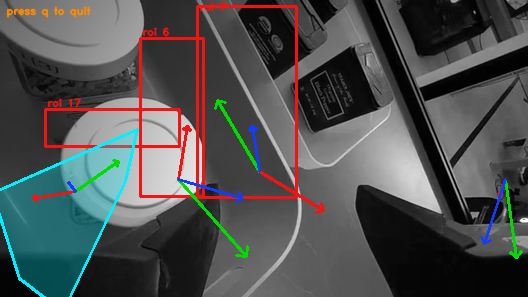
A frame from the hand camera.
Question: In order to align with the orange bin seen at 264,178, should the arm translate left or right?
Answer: Left.

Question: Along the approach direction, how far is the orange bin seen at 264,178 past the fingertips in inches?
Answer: ~2.5 inches.

